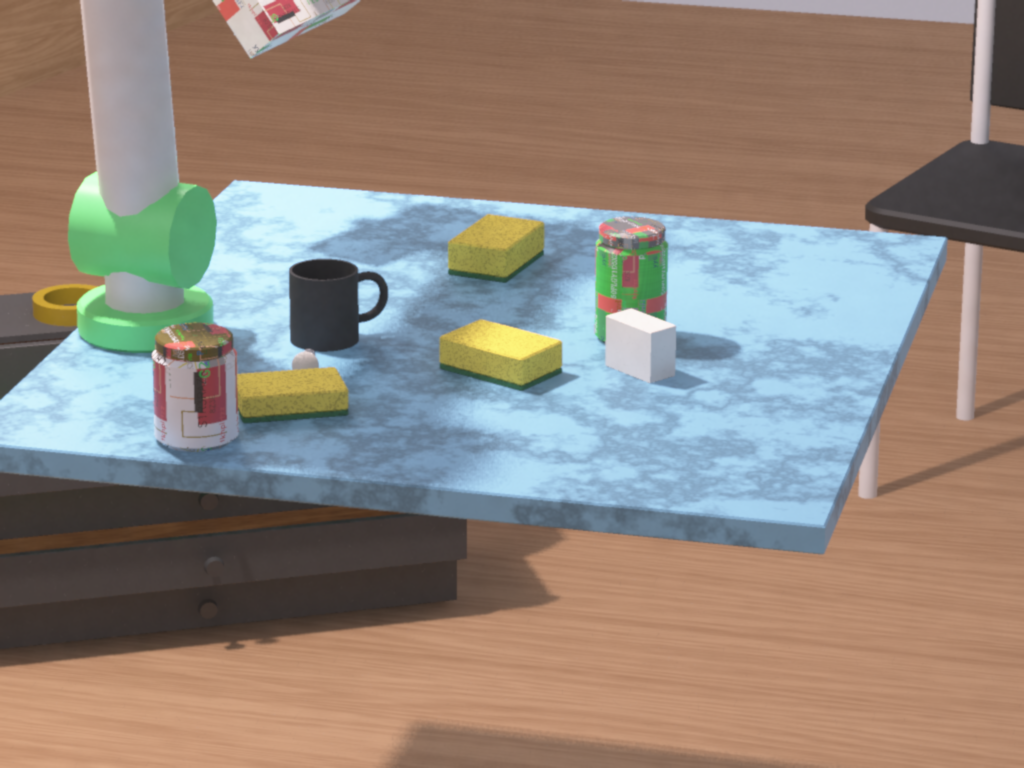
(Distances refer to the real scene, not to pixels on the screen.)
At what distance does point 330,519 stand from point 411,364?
4.509 feet

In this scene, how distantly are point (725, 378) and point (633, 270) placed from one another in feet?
0.50

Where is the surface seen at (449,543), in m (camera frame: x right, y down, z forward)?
(-0.086, 0.220, 5.001)

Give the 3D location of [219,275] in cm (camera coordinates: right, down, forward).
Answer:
(-32.6, -12.1, 404.3)

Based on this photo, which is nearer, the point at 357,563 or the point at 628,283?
the point at 628,283

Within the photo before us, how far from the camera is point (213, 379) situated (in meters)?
3.52

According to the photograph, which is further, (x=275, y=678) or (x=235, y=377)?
(x=275, y=678)

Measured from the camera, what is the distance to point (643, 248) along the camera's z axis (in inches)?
149.19

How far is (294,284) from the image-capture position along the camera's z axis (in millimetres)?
3803

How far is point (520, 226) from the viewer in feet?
13.41

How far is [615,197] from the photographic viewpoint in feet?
22.58

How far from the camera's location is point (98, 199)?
3.80 metres

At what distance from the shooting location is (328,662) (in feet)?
16.15

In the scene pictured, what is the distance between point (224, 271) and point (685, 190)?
295.4 cm

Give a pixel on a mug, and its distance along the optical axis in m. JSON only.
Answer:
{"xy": [329, 304], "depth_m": 3.795}

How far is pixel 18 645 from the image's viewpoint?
194.41 inches

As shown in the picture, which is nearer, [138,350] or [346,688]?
[138,350]

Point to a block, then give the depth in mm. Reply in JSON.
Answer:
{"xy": [640, 345], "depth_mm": 3727}

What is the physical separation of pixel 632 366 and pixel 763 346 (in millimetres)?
170
